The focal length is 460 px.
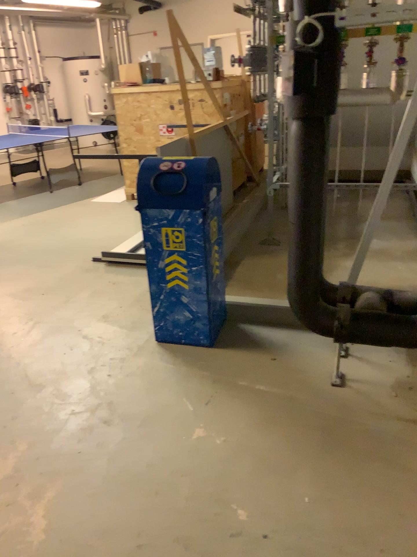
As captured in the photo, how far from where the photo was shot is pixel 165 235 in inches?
97.7

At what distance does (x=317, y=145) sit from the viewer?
1892 millimetres

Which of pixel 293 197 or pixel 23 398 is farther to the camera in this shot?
pixel 23 398

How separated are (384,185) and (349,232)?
5.24 feet

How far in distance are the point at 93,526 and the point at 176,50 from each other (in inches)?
141

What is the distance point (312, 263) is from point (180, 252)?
75cm

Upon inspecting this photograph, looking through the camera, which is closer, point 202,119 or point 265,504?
point 265,504

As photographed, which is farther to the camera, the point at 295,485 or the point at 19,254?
the point at 19,254

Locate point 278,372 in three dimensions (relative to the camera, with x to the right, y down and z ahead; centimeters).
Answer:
(38, 53, 246)

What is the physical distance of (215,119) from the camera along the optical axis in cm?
481

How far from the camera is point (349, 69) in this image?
175 inches

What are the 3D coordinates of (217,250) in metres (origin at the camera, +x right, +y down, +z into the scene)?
(0.06, -0.13, 2.75)

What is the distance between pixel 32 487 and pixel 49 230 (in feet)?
11.5

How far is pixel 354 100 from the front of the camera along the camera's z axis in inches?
135

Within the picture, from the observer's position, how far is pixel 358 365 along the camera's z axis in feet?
8.15

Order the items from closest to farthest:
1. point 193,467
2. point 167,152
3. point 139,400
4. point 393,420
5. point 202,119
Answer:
point 193,467 → point 393,420 → point 139,400 → point 167,152 → point 202,119

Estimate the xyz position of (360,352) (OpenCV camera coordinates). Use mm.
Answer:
(867, 453, 2600)

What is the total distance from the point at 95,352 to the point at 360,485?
1.62 metres

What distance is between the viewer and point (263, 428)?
2.08 metres

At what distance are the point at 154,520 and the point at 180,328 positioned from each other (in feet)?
3.89

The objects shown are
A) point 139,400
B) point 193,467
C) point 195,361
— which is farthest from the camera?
point 195,361

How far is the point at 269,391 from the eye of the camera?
7.61 ft

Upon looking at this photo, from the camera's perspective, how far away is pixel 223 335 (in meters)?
2.85
